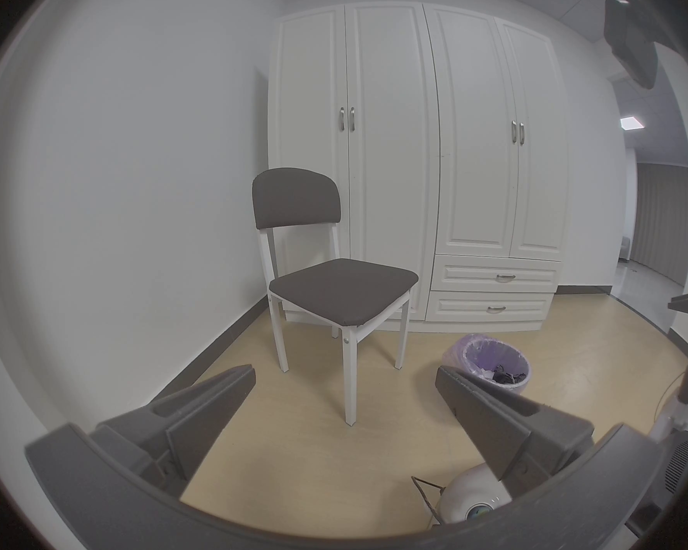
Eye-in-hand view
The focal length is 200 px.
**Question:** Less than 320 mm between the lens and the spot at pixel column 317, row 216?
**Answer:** Nope.

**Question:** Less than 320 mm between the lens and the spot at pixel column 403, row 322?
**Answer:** Nope.

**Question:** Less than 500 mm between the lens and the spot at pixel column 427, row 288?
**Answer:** Nope.

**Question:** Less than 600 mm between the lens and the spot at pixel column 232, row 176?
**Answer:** Nope.

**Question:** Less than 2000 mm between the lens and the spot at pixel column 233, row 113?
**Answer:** Yep.

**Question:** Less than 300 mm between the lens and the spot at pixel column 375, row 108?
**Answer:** Nope.

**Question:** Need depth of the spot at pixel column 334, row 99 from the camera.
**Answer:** 715 mm.

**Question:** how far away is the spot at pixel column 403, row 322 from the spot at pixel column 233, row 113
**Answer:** 1319 mm.

